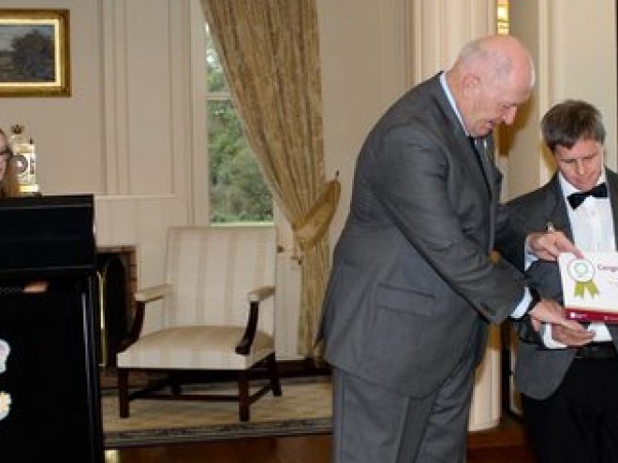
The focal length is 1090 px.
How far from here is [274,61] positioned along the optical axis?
6775mm

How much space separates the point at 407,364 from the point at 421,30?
2481mm

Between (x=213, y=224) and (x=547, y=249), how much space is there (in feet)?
13.9

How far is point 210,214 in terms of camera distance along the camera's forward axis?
6.94m

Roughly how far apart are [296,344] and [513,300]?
4.31 m

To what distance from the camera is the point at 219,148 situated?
6.94 meters

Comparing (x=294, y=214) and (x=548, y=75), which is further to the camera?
(x=294, y=214)

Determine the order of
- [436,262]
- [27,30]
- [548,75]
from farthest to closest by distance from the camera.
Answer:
[27,30], [548,75], [436,262]

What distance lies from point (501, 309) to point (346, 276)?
15.8 inches

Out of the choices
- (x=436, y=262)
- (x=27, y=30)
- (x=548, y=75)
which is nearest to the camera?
(x=436, y=262)

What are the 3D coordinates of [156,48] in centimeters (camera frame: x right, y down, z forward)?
(-94, -114, 671)

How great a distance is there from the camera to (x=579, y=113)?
288cm

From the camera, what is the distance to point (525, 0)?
5.00 m

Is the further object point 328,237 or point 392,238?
point 328,237

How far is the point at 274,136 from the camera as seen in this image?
22.3 ft

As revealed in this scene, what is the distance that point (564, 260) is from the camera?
2.83 meters

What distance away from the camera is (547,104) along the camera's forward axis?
4883mm

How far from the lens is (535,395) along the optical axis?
3011mm

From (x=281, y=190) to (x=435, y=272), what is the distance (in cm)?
410

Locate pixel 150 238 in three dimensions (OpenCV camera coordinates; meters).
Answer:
(-0.98, 0.04, 6.71)

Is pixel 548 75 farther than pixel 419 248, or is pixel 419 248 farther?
pixel 548 75

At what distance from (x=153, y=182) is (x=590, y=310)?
171 inches

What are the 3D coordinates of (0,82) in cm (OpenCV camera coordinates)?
(-185, -89, 649)
